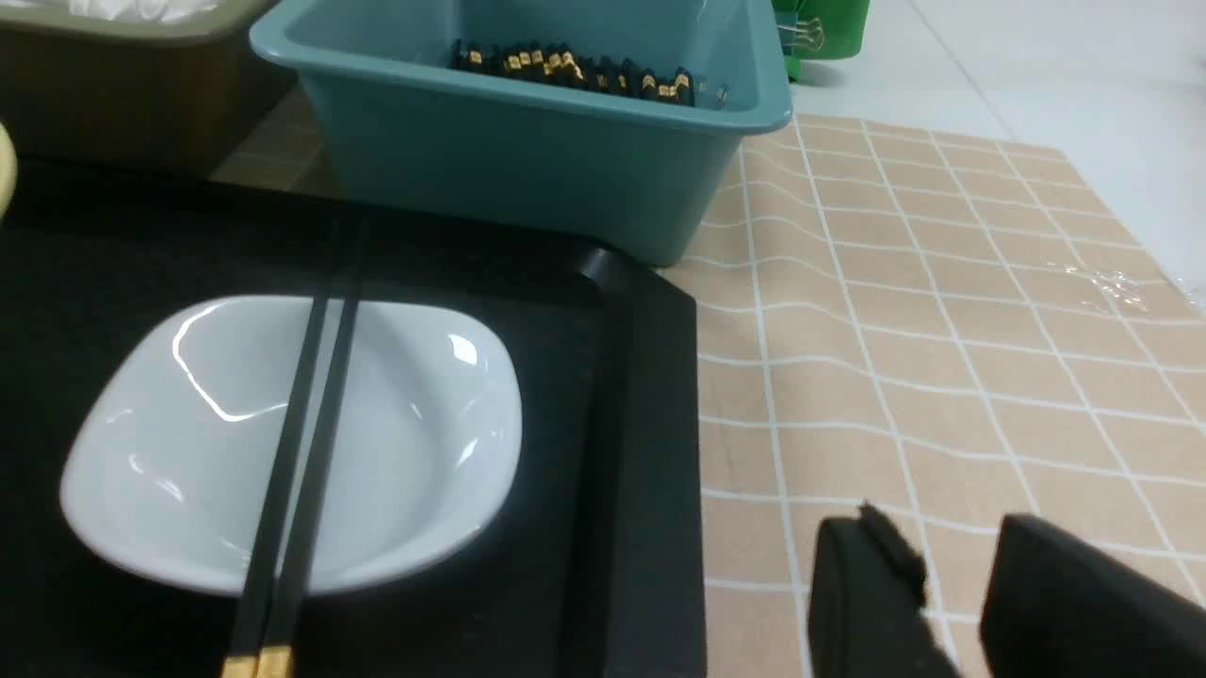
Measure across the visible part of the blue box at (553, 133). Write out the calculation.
True size ~ 19.0 cm
Edges: (322, 133), (761, 133)
Size in pixels = 761 - 322 = 439 px
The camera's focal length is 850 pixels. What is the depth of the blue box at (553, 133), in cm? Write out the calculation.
Distance from the camera = focal length * true size / size in pixels = 850 * 19.0 / 439 = 36.8 cm
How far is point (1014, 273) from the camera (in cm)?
46.4
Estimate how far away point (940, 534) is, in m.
0.31
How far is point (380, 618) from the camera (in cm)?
25.0
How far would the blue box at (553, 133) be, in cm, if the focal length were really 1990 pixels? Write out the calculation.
Distance from the camera = focal length * true size / size in pixels = 1990 * 19.0 / 439 = 86.1 cm
